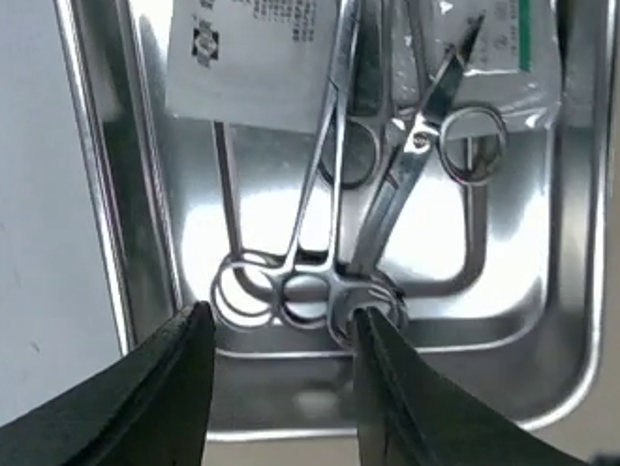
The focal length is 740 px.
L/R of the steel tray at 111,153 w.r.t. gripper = Left.
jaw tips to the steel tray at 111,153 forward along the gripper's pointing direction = 8.5 cm.
